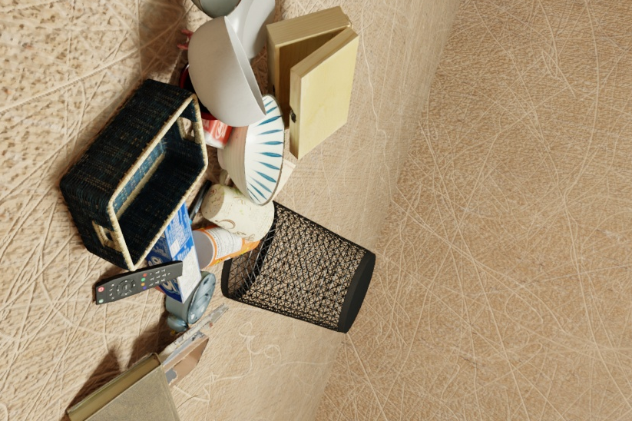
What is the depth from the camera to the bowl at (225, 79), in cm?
84.5
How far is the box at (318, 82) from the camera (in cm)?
116.2
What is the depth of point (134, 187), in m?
0.81
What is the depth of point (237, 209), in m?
1.11
